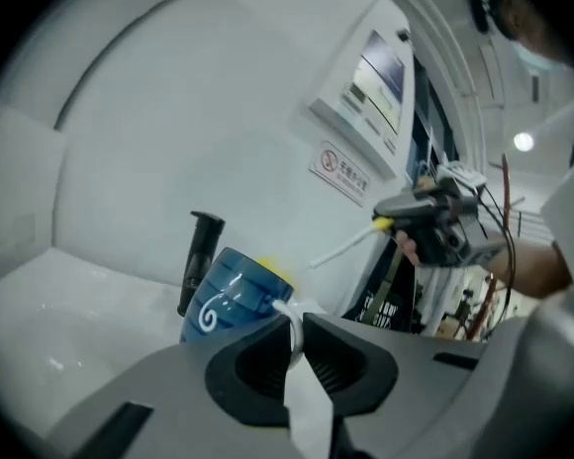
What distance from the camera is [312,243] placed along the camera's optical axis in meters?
0.424

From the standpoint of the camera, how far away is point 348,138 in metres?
0.428

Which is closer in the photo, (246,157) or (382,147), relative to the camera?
(246,157)

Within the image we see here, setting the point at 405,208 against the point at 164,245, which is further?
the point at 164,245

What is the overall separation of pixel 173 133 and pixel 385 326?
0.771m

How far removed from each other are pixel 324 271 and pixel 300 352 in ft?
1.260

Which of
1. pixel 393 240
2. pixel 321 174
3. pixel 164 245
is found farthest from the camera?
pixel 393 240

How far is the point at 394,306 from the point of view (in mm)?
388

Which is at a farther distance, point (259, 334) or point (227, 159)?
point (227, 159)

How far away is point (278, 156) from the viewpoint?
0.348m

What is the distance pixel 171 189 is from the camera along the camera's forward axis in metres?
0.258

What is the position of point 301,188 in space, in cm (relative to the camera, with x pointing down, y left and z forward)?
(-10.9, -3.7, 38.7)

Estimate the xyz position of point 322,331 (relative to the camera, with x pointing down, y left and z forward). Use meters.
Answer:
(0.062, -0.021, 0.077)

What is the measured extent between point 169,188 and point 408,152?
35.02 inches

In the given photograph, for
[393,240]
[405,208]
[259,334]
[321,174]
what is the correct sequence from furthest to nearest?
[393,240] → [321,174] → [405,208] → [259,334]

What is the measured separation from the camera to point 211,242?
0.708 ft

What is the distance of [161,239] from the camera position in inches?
10.22

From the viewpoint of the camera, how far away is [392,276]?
1.398ft

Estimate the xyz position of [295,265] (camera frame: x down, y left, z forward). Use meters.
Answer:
(0.101, -0.023, 0.408)

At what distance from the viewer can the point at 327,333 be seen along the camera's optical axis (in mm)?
72

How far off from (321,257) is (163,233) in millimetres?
409

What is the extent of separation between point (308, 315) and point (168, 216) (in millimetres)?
318

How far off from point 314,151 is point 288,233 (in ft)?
0.784
